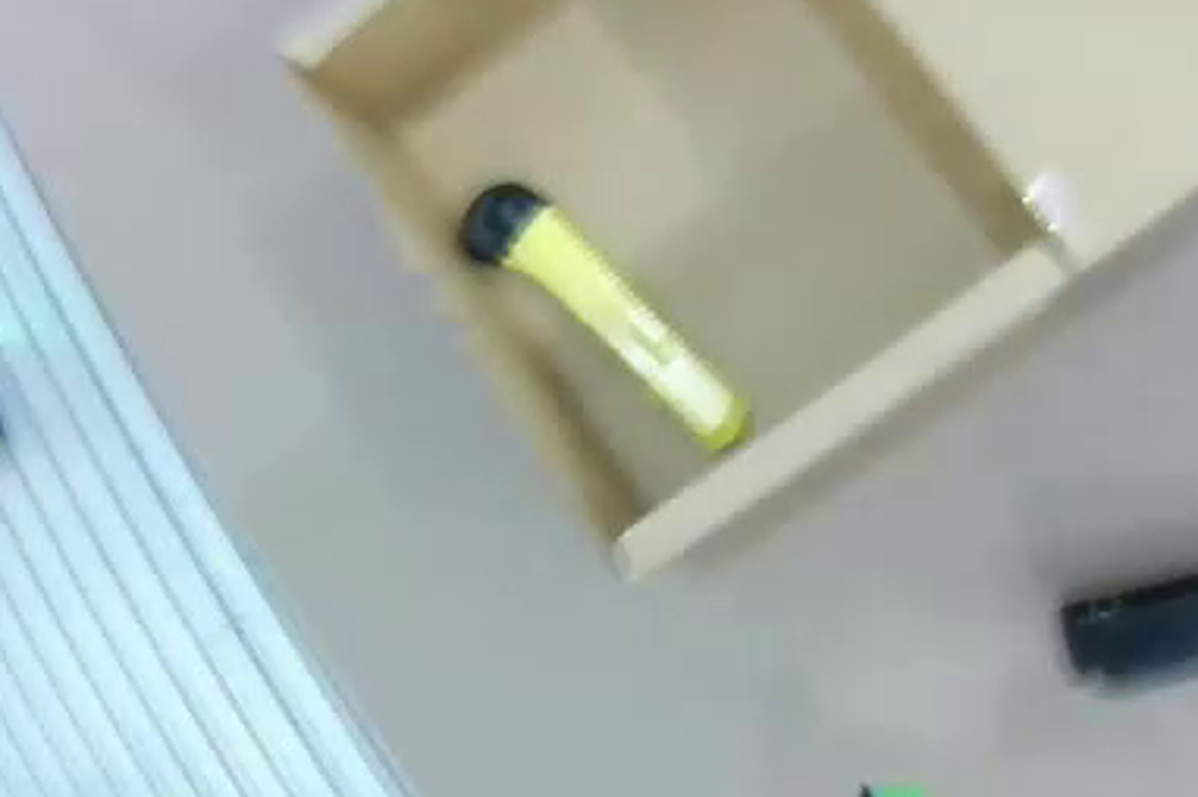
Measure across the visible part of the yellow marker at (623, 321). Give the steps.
Physical size ≈ 14.5 cm
Edges: (474, 202), (748, 421)
Size in the image = √((748 − 474)² + (421 − 202)²) = 351 px
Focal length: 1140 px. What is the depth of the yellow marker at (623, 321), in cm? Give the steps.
Depth = focal length × physical size / size in the image = 1140 × 14.5 / 351 = 47.1 cm
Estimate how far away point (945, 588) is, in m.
0.425
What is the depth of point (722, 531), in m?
0.453
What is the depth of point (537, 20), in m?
0.466
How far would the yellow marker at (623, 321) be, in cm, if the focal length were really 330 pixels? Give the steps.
Depth = focal length × physical size / size in the image = 330 × 14.5 / 351 = 13.6 cm
